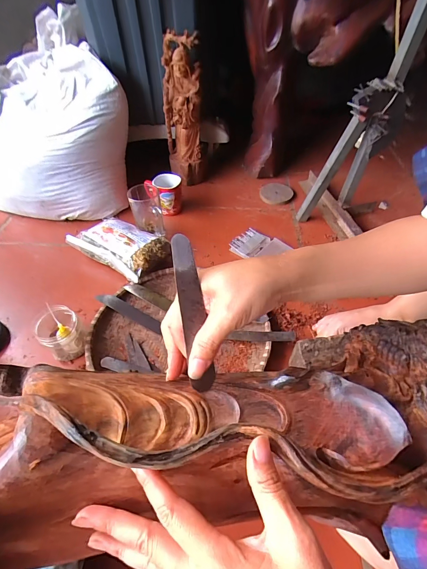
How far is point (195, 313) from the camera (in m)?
0.254
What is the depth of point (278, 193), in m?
0.911
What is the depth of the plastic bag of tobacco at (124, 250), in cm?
73.2
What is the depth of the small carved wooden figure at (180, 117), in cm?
88.0
